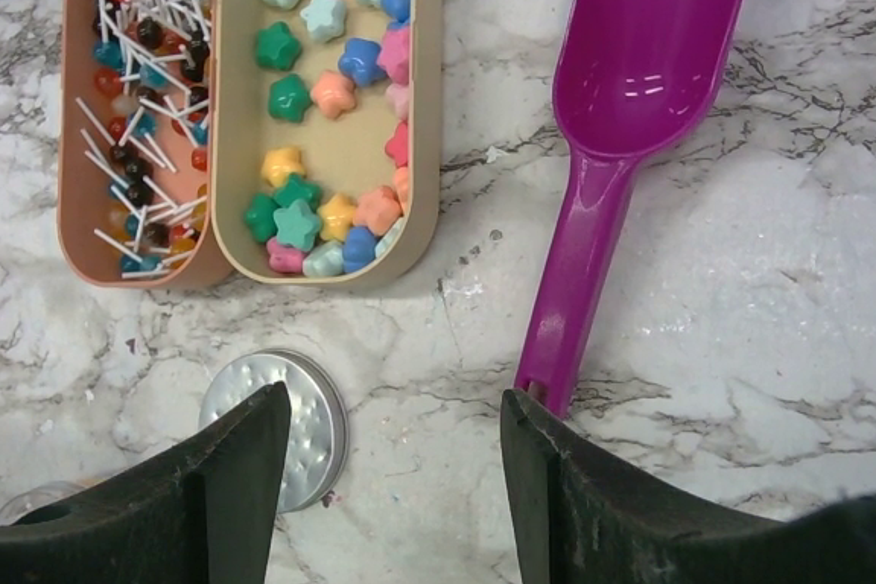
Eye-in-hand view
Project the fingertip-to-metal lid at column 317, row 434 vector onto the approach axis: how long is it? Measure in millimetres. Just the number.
67

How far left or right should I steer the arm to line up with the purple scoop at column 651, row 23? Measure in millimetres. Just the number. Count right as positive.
95

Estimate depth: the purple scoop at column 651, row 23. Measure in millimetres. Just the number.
220

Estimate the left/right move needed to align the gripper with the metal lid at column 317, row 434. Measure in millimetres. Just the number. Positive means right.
-42

